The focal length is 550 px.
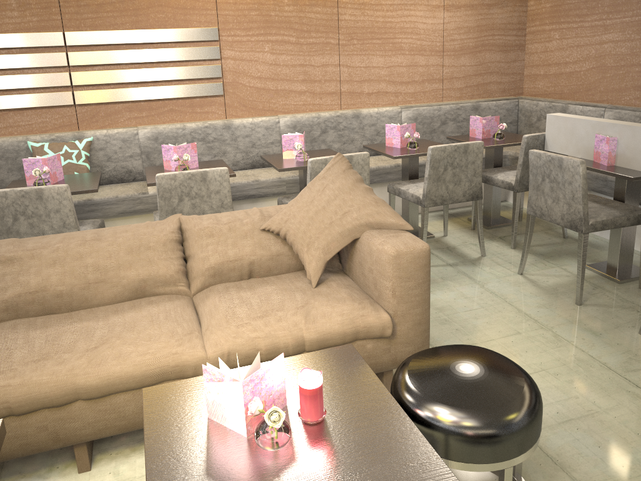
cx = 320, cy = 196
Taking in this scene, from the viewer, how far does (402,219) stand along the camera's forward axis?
224cm

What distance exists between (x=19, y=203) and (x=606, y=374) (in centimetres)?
274

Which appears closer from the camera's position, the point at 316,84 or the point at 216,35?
the point at 216,35

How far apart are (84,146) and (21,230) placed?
1263 millimetres

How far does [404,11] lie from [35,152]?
119 inches

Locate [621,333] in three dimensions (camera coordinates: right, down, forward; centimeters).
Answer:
(141, 64, 259)

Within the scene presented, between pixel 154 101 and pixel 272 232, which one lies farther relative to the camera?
pixel 154 101

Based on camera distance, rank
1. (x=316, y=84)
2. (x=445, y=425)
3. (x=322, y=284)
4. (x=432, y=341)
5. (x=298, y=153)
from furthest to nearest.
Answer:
(x=316, y=84)
(x=298, y=153)
(x=432, y=341)
(x=322, y=284)
(x=445, y=425)

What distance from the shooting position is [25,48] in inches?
149

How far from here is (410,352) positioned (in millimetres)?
2138

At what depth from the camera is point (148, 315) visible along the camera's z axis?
2088 mm

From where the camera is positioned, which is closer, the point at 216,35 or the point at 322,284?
the point at 322,284

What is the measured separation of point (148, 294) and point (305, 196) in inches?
29.5

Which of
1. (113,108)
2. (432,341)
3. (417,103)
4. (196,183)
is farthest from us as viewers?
(417,103)

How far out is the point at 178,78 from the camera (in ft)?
13.6

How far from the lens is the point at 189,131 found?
13.5ft

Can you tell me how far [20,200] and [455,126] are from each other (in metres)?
3.45

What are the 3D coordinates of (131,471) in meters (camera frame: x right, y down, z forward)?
(-0.64, 0.92, 1.86)

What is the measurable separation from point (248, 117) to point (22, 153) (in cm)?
160

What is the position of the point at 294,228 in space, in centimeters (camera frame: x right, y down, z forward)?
(-11, 13, 229)

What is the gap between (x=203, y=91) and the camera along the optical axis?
13.9 feet

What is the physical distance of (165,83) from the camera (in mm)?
4141

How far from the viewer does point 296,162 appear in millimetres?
3515
